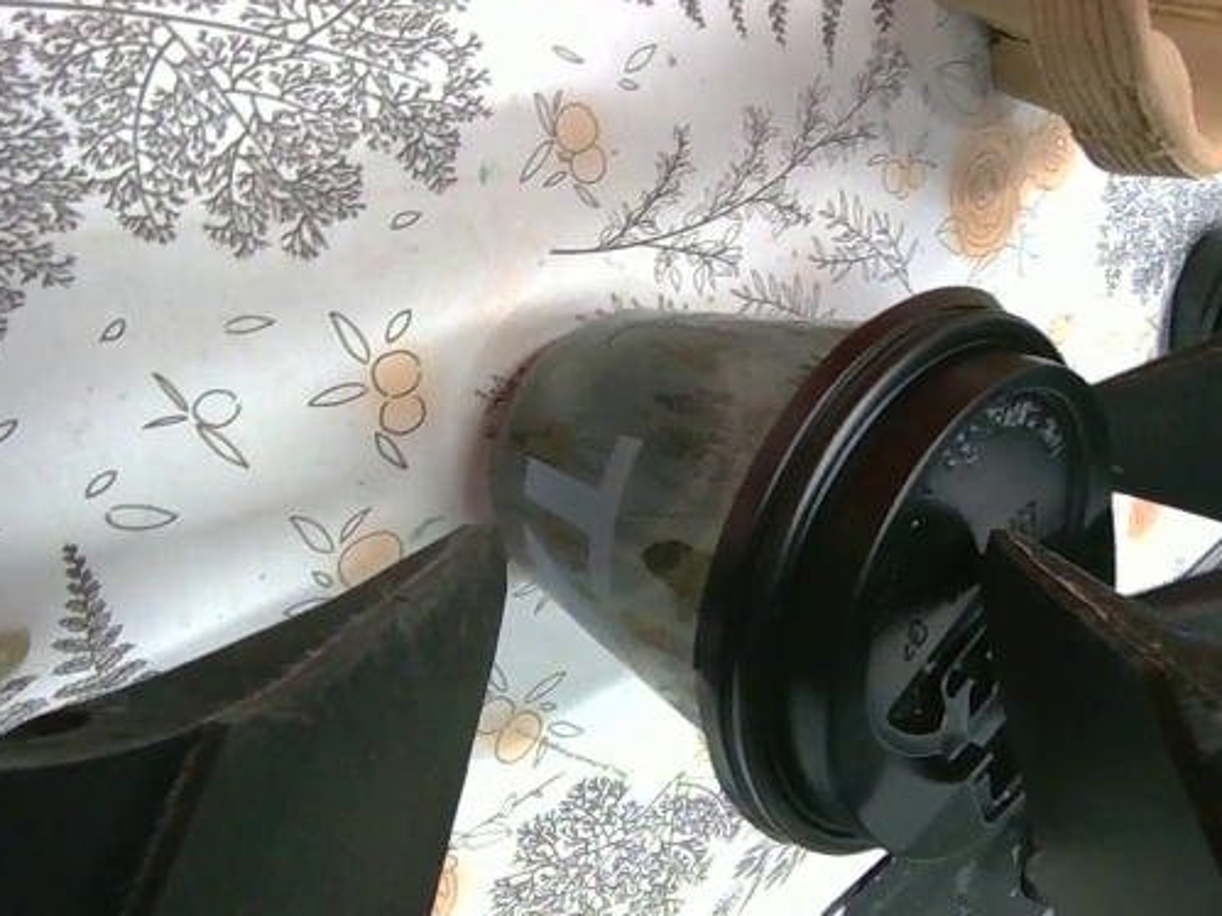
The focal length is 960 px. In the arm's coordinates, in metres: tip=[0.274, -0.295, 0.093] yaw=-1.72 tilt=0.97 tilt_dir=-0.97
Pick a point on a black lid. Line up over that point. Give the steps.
Black lid: pixel (944, 432)
Going straight down, the gripper lands at: (743, 551)
Gap right in the image ≈ 0.008 m
Gap up in the image ≈ 0.023 m
Image right, in the arm's axes = (cos(yaw), sin(yaw)) = (cos(-1.72), sin(-1.72)) = (-0.149, -0.989)
Image up, in the arm's axes = (-sin(yaw), cos(yaw)) = (0.989, -0.149)
Move = gap right · image right + gap up · image up = 0.008 · (-0.149, -0.989) + 0.023 · (0.989, -0.149) = (0.022, -0.011) m
New position = tip + move = (0.274, -0.295) + (0.022, -0.011) = (0.296, -0.306) m
Length of the move = √(0.022² + (-0.011)²) = 0.025 m
Lined up to begin with (within 0.02 m)? 0.025 ≥ 0.02, so no
